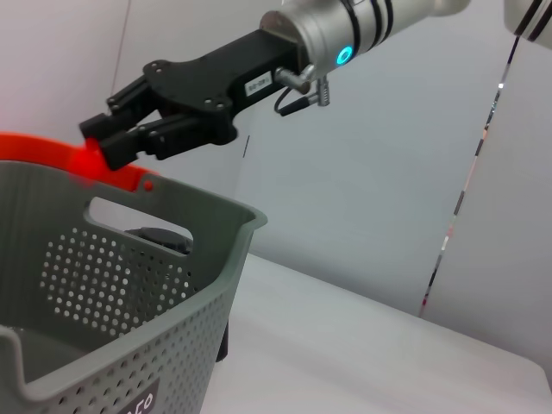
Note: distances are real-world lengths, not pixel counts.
The distance of pixel (44, 140) from pixel (258, 371) is about 31 cm.
Straight-line distance, pixel (197, 208) to pixel (503, 107): 59 cm.
Measured in 3D, the distance from pixel (83, 172) to pixel (21, 101) is 10 cm.
The distance from the camera to pixel (258, 371) is 56 cm.
Pixel (21, 101) has a depth from the camera of 50 cm.
